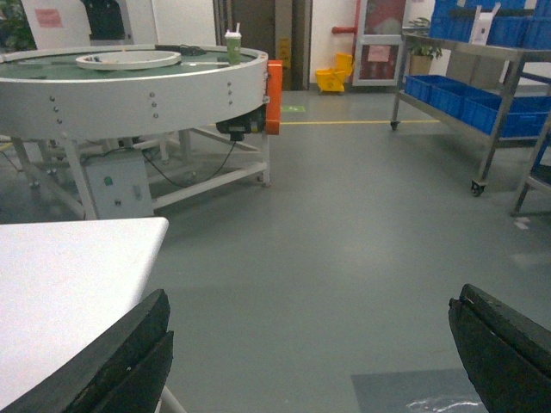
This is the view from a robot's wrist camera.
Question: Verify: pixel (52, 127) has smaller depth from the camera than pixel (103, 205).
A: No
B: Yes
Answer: B

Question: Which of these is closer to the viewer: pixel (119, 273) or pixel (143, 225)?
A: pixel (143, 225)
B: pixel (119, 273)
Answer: B

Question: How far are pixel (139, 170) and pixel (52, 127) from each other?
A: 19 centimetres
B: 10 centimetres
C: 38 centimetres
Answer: C

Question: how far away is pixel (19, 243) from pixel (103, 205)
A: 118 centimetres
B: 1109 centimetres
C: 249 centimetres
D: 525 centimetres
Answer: A

